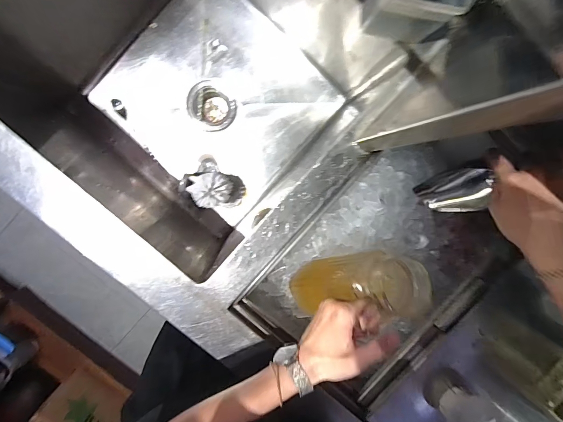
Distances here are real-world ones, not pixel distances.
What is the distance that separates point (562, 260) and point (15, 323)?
148.2 centimetres

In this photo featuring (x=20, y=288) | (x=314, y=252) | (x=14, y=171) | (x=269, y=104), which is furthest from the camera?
(x=20, y=288)

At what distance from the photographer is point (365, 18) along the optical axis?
17.91 inches

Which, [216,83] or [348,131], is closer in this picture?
[348,131]

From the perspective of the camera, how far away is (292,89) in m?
0.753

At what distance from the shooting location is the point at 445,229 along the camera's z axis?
72.9 cm

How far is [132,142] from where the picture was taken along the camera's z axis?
73.0 cm

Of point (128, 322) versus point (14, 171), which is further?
point (128, 322)

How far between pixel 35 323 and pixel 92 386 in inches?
12.09

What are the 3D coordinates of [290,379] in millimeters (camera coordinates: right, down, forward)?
(10, 181, 350)

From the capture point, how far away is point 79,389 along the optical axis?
1122 millimetres

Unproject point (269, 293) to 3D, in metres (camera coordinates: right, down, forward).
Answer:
(-0.023, 0.165, 0.654)

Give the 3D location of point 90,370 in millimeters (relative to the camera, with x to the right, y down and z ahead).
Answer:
(-690, 576, 1173)

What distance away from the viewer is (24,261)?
1.303 meters

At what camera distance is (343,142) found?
18.45 inches

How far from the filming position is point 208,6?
2.319 ft

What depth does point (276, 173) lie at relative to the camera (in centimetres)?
76.2

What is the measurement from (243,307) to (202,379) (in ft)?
0.388

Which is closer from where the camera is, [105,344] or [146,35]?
[146,35]

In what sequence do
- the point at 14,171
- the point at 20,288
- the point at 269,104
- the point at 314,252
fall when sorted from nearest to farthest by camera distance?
the point at 14,171, the point at 314,252, the point at 269,104, the point at 20,288

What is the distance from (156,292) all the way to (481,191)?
19.21 inches

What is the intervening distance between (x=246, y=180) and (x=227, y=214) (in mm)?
91

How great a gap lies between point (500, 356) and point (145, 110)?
0.903 meters
